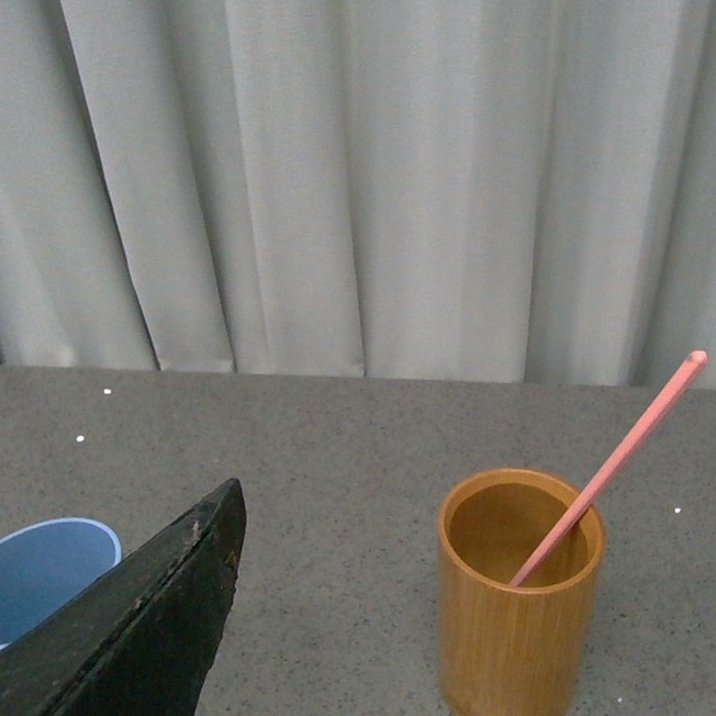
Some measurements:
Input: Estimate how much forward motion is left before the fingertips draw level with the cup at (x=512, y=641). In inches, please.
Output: roughly 4.1 inches
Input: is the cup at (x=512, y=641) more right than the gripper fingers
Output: yes
